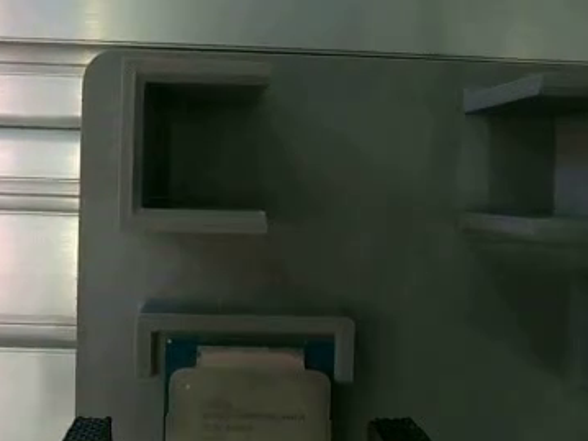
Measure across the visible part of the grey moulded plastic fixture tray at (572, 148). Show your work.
True size ~ 3.8 cm
Edge pixels: (569, 72), (569, 241)
Size in pixels = 241 - 72 = 169 px
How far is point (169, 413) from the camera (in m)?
0.169
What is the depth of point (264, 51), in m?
0.187
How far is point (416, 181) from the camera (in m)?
0.183
